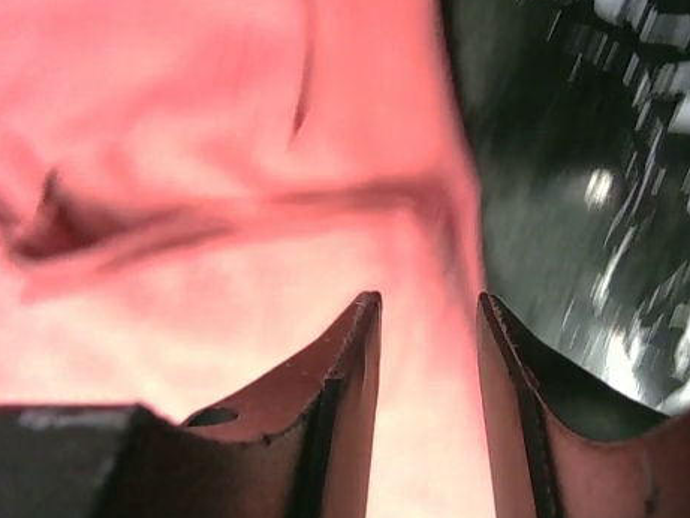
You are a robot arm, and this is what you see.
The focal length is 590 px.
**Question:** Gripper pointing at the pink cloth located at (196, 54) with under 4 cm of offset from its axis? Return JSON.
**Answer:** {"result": false}

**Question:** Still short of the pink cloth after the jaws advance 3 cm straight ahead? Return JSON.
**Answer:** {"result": true}

